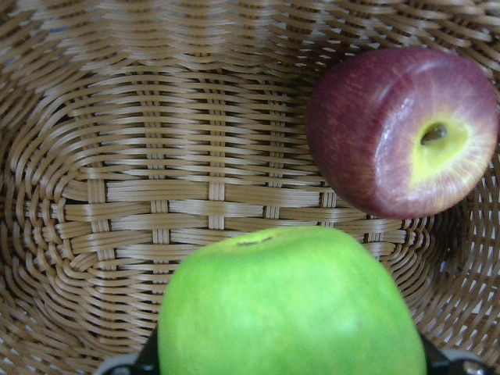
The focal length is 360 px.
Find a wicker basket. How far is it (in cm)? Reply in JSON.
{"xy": [153, 144], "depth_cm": 19.2}
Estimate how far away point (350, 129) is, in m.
0.149
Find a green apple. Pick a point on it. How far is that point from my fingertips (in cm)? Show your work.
Where the fingertips would meet: pixel (279, 320), depth ≈ 16.0 cm
Green apple: pixel (287, 300), depth ≈ 11.7 cm
Forward = object depth - fingertip depth = 11.7 - 16.0 = -4.3 cm
Right of the fingertips ≈ 0.0 cm
Down from the fingertips ≈ -2.3 cm
Total distance = sqrt(forward^2 + right^2 + down^2) = sqrt((-4.3)^2 + 0.0^2 + (-2.3)^2) = 4.9 cm
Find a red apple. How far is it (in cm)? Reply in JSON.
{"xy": [401, 120], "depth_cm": 14.1}
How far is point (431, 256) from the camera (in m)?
0.240
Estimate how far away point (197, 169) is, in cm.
19.7
